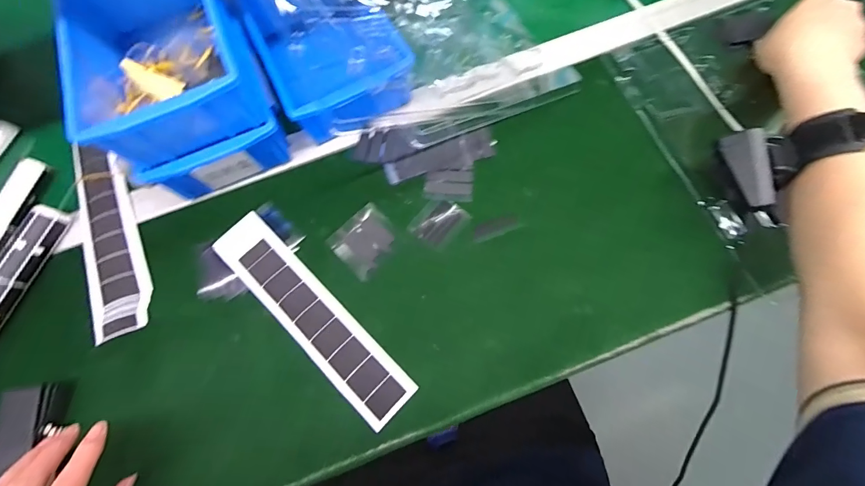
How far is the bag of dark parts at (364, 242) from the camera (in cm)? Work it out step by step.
Opposite edges: (341, 260), (387, 218)
True size ≈ 6.3 cm
Apparent size = √((387 − 341)² + (260 − 218)²) = 62 px
Focal length ≈ 370 px
Distance from the camera = focal length × true size ÷ apparent size = 370 × 6.3 ÷ 62 = 37.6 cm
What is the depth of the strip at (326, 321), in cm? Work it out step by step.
Opposite edges: (229, 228), (397, 410)
True size ≈ 23.8 cm
Apparent size = √((397 − 229)² + (410 − 228)²) = 248 px
Distance from the camera = focal length × true size ÷ apparent size = 370 × 23.8 ÷ 248 = 35.5 cm
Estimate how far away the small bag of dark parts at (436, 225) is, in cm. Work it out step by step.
Opposite edges: (457, 203), (422, 241)
True size ≈ 5.3 cm
Apparent size = √((457 − 422)² + (241 − 203)²) = 52 px
Distance from the camera = focal length × true size ÷ apparent size = 370 × 5.3 ÷ 52 = 37.7 cm
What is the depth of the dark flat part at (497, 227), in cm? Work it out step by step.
Opposite edges: (472, 236), (520, 219)
True size ≈ 5.1 cm
Apparent size = √((520 − 472)² + (236 − 219)²) = 51 px
Distance from the camera = focal length × true size ÷ apparent size = 370 × 5.1 ÷ 51 = 37.0 cm
